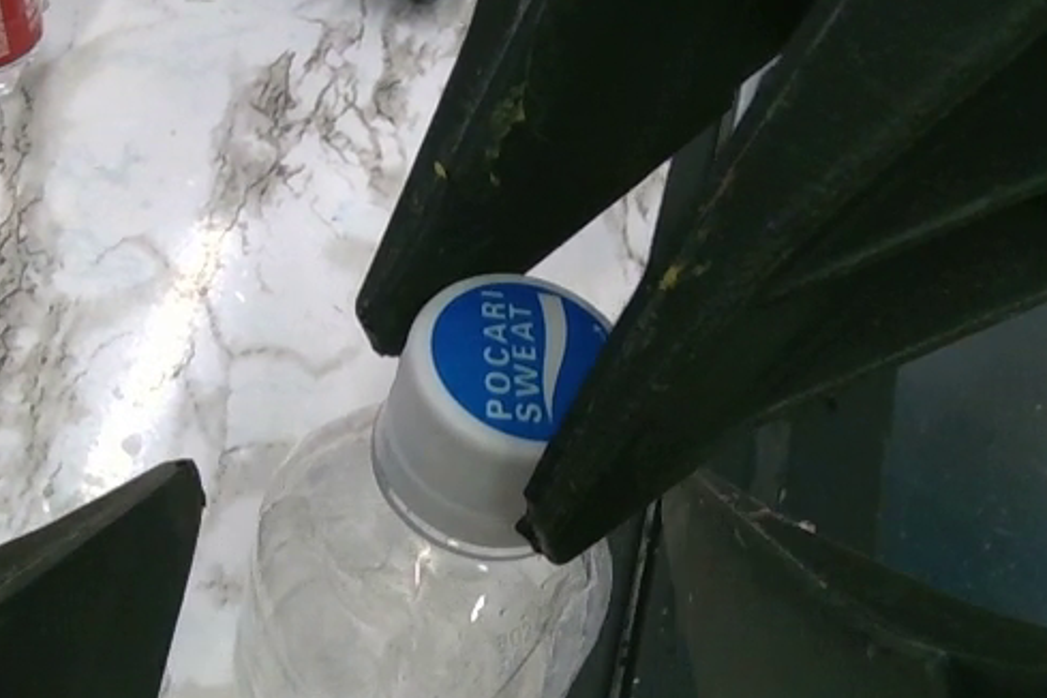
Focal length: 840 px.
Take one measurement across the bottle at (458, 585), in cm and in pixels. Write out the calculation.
Actual size ≈ 5.7 cm
Endpoints: (257, 544), (603, 616)
Size in pixels = sqrt((603 - 257)^2 + (616 - 544)^2) = 353 px
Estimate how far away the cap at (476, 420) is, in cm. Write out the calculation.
Actual size ≈ 3.5 cm
Endpoints: (434, 536), (529, 279)
Size in pixels = sqrt((529 - 434)^2 + (536 - 279)^2) = 274 px
Depth = focal length * actual size / size in pixels = 840 * 3.5 / 274 = 10.7 cm
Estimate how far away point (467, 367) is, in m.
0.10
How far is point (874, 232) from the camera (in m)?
0.08
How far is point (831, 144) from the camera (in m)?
0.07
